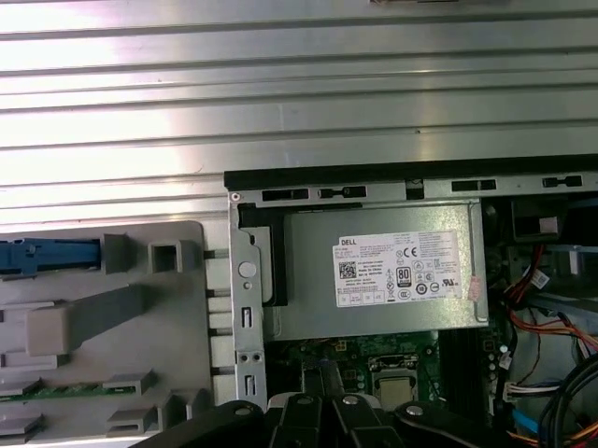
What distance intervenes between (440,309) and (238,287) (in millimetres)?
122

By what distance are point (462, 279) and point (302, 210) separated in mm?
107

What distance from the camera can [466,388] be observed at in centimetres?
35.8

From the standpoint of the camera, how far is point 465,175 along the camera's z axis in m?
0.217

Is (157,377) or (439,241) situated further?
(157,377)

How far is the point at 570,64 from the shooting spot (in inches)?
15.51

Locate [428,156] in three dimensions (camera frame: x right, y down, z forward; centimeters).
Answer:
(13.6, -7.6, 38.9)

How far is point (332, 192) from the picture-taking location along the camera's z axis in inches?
8.43

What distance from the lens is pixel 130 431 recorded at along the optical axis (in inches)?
13.46

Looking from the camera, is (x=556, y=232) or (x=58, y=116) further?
(x=58, y=116)

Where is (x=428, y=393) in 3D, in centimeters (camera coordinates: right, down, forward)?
(12.6, 16.2, 35.8)

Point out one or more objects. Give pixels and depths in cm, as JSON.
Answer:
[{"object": "power supply", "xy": [373, 281], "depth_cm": 22.3}]

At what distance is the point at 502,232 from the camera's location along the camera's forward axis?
238mm

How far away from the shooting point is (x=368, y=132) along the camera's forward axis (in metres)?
0.388

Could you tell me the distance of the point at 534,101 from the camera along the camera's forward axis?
393mm

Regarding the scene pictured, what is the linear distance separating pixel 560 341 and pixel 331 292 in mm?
275

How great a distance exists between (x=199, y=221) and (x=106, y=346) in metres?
0.155

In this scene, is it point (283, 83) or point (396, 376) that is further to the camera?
point (283, 83)
